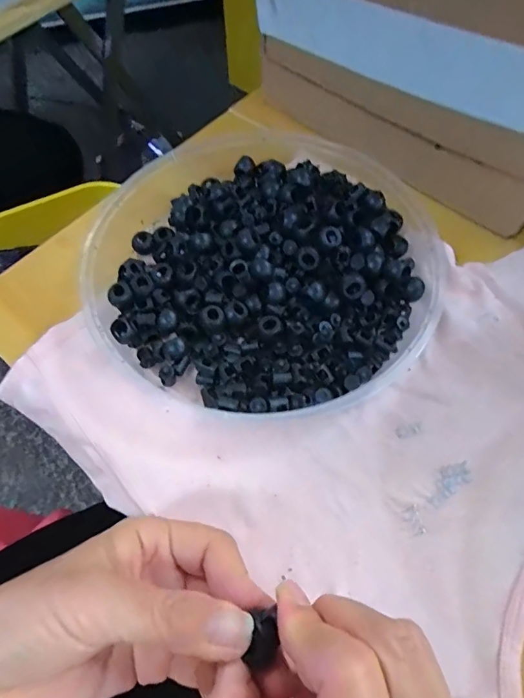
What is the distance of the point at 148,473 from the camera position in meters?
0.261

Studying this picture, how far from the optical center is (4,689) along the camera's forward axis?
0.162 meters

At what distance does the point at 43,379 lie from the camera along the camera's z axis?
28.4 centimetres

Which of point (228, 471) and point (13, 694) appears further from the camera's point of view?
point (228, 471)

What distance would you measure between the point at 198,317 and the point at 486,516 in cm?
20.7

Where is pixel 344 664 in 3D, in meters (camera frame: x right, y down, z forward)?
(0.024, 0.092, 0.125)

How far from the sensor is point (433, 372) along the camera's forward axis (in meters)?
0.279

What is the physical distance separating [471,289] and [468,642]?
214 millimetres

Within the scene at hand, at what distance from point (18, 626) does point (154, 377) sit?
5.86 inches

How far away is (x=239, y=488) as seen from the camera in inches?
9.85

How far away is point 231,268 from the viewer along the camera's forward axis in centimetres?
29.9

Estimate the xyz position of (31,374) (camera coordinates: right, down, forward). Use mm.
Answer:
(-153, 17, 285)

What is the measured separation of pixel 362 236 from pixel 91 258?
185mm

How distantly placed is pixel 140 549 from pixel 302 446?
0.108 metres

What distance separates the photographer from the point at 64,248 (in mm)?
343

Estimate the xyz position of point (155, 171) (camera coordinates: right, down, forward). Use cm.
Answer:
(-8.1, -13.6, 32.9)

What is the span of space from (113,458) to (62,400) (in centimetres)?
5.3

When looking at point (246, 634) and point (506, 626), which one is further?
point (506, 626)

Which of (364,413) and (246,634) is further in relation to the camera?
(364,413)

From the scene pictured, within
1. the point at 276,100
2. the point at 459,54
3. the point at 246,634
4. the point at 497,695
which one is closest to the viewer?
the point at 246,634

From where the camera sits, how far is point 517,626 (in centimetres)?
21.7

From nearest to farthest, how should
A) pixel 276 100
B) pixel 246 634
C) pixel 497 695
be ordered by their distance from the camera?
1. pixel 246 634
2. pixel 497 695
3. pixel 276 100

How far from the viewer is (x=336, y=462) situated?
257mm
